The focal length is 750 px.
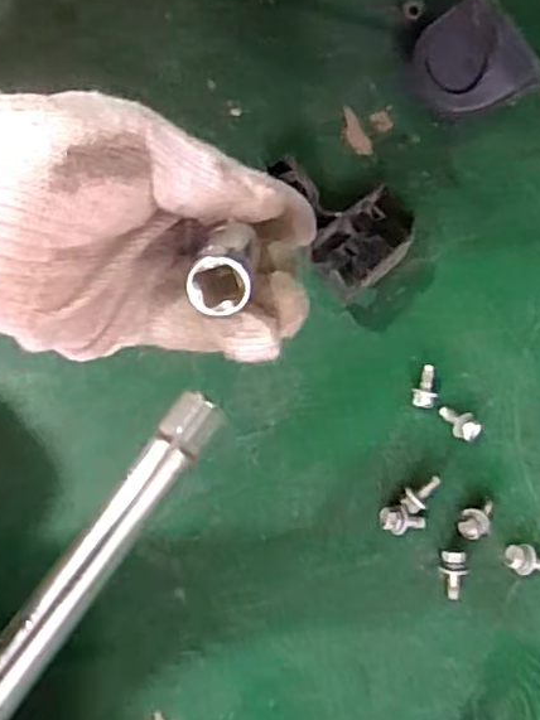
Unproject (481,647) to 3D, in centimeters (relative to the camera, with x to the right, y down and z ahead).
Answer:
(12.2, 16.5, 43.8)

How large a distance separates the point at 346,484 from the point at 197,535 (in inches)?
3.80

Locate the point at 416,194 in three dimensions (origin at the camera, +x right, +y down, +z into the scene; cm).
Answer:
(11.3, -12.8, 56.6)

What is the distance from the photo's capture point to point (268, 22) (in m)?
0.645

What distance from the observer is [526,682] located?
43.0cm

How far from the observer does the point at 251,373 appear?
509 mm

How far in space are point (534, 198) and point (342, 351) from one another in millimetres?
198

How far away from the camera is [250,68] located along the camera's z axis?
625 millimetres

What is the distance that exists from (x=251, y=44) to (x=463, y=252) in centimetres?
26.8

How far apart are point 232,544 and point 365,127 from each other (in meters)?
0.335

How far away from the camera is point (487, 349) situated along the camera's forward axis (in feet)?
1.669

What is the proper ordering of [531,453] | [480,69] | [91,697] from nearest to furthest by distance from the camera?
[91,697] < [531,453] < [480,69]

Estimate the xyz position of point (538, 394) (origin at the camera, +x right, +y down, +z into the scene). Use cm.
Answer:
(18.0, 2.3, 49.6)

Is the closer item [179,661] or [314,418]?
[179,661]

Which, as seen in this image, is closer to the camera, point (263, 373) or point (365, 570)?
point (365, 570)

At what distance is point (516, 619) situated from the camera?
443mm

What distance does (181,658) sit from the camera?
1.450 ft

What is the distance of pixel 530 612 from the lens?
1.453 ft

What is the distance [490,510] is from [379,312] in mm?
153

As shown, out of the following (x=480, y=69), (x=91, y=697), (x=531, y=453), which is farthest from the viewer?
(x=480, y=69)

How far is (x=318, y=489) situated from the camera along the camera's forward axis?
47.7 centimetres

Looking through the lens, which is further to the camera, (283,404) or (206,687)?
(283,404)

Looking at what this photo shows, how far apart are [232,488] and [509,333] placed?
0.217 meters
